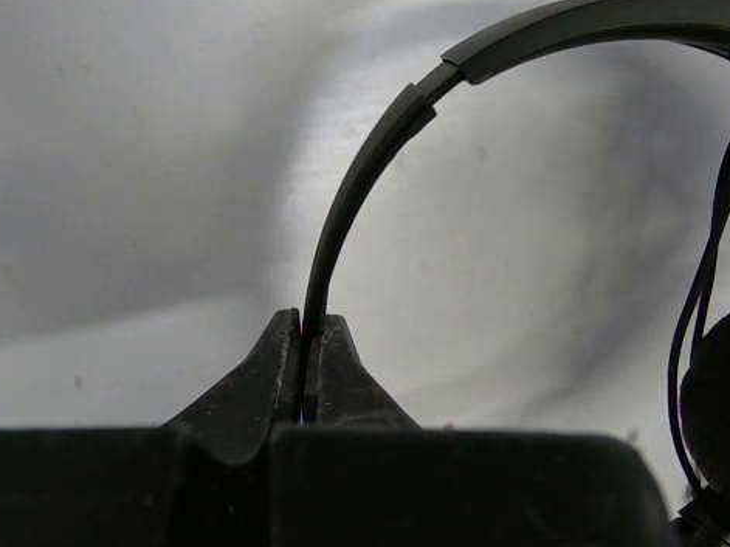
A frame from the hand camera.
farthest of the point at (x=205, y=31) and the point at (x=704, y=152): the point at (x=704, y=152)
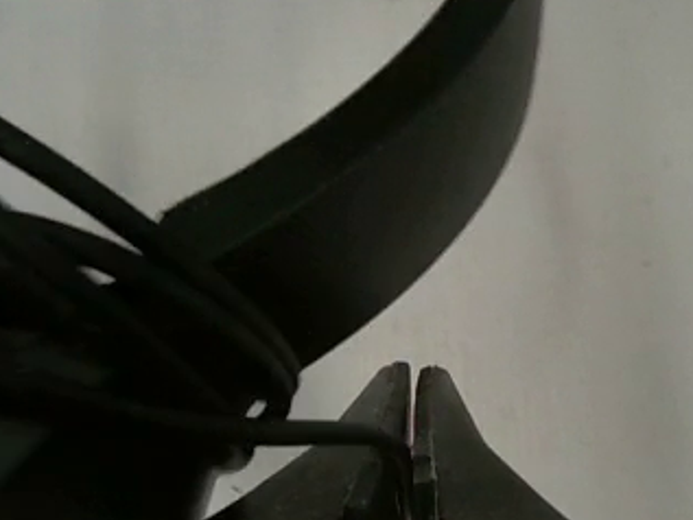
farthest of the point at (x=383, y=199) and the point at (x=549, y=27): the point at (x=549, y=27)
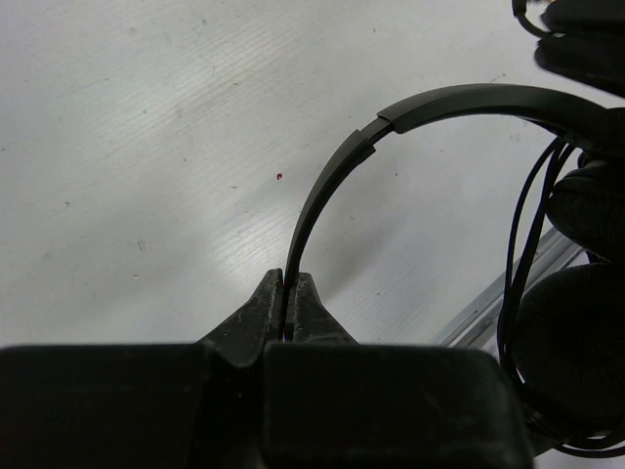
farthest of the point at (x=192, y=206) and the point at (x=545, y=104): the point at (x=192, y=206)
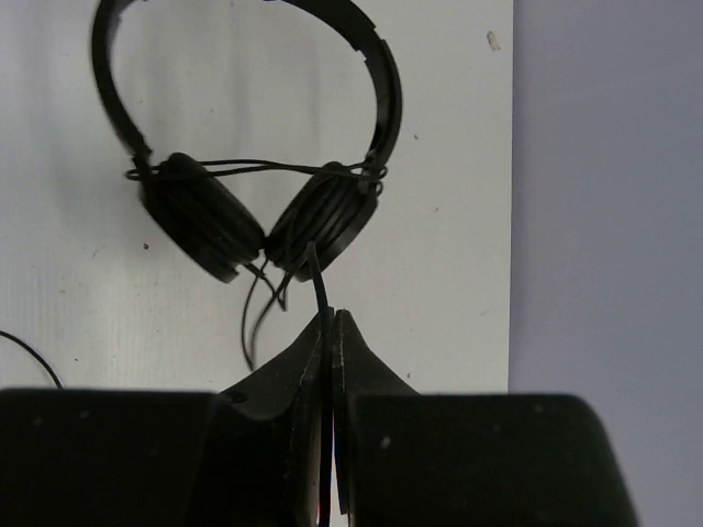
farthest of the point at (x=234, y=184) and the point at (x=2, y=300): the point at (x=234, y=184)
